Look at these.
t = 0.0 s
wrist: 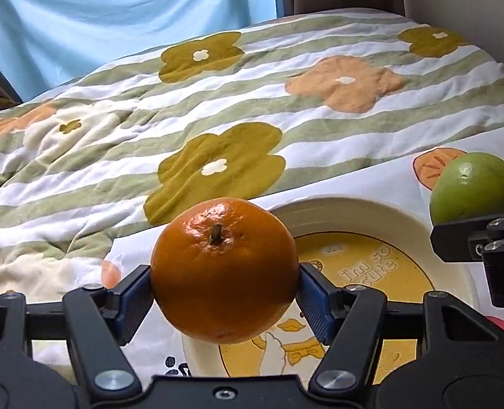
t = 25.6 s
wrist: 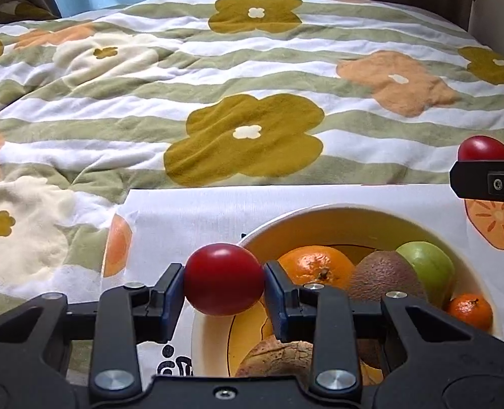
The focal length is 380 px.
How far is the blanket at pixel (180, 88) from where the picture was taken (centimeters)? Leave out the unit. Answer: 76.6
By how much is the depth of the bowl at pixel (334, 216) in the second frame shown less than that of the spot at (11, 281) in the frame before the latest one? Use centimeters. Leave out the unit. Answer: 30.2
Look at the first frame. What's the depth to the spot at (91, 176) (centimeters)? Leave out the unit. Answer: 75.8
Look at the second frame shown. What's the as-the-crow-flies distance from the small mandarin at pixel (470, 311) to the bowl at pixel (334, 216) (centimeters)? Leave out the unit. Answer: 11.7
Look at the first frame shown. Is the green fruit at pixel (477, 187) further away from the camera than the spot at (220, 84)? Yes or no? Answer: No
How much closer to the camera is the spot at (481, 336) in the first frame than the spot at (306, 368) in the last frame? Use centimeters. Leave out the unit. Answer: 7.9
